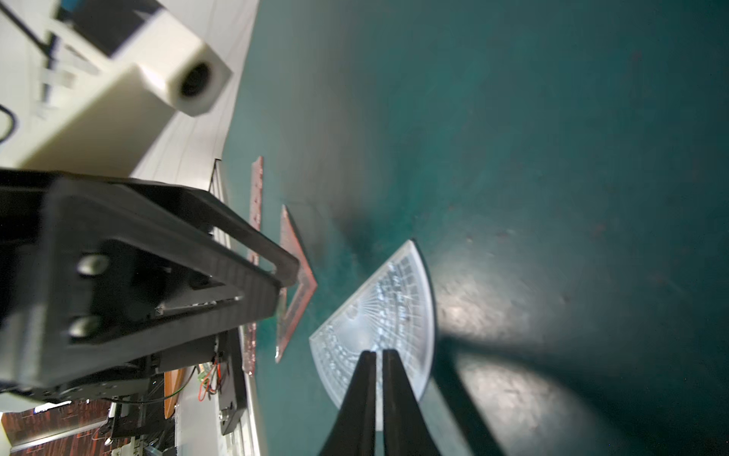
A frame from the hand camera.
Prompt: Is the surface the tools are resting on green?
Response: Yes, the surface is dark green.

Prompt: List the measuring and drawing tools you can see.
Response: Protractor, set square, ruler

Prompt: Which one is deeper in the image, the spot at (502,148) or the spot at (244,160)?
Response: The spot at (244,160).

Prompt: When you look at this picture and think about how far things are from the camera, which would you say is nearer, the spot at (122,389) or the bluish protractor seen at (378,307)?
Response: The bluish protractor seen at (378,307).

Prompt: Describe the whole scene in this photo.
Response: A clear protractor, a reddish set square and a reddish ruler lie on a dark green surface. Dark robotic gripper parts reach in from the left and the bottom edge. Wires and other equipment can be seen beyond the edge of the surface at the lower left.

